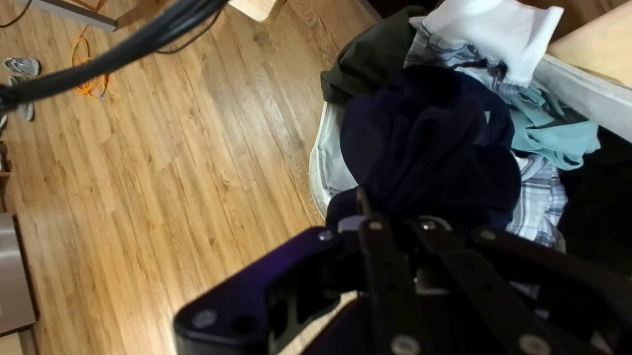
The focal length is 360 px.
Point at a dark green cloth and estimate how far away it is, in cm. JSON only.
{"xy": [372, 55], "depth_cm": 43.6}
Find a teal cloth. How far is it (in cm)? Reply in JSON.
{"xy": [556, 133], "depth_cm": 38.8}
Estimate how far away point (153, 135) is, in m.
1.733
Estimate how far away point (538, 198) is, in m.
0.429
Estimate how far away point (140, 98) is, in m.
1.772
